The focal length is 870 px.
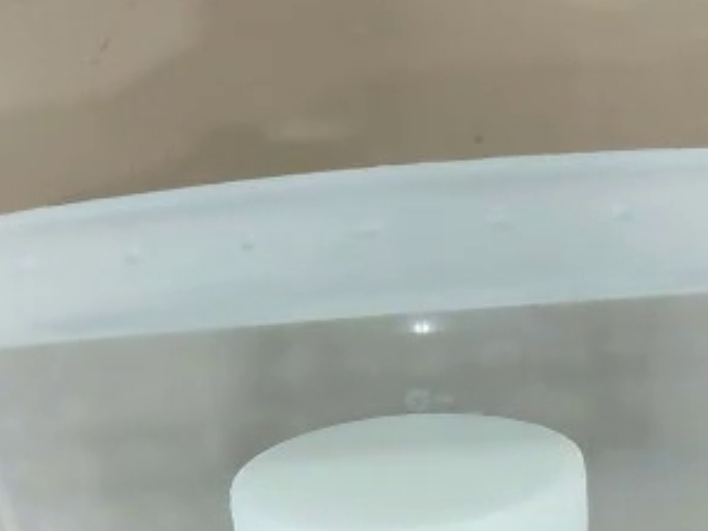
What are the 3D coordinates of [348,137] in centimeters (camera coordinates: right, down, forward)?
(-0.1, -2.1, 14.2)

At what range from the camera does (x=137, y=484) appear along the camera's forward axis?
162 mm

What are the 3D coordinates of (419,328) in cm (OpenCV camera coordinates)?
(1.1, 1.1, 15.0)

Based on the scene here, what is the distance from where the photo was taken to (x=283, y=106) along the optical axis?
0.14m

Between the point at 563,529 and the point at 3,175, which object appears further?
the point at 3,175

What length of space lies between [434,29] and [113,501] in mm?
107

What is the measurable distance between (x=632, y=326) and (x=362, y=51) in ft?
0.22

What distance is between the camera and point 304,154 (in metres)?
0.14

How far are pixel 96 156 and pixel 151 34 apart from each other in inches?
0.90

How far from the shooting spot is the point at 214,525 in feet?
0.54

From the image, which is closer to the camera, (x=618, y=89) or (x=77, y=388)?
(x=618, y=89)

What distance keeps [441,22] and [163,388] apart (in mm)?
81

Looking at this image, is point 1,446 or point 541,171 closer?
point 541,171

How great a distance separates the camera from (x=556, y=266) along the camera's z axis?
6.8 centimetres

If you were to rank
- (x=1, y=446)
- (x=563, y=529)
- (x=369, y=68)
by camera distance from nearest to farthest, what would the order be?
1. (x=563, y=529)
2. (x=369, y=68)
3. (x=1, y=446)

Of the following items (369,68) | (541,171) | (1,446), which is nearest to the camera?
(541,171)

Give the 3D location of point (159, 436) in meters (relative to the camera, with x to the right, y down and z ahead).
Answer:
(-0.037, 0.032, 0.159)

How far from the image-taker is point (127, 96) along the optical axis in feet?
0.46

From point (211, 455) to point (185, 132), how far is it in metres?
0.06

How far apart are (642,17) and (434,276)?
86mm

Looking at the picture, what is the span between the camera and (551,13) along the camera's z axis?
13.3 cm

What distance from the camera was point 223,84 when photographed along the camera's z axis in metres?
0.14

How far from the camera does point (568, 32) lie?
0.439 ft
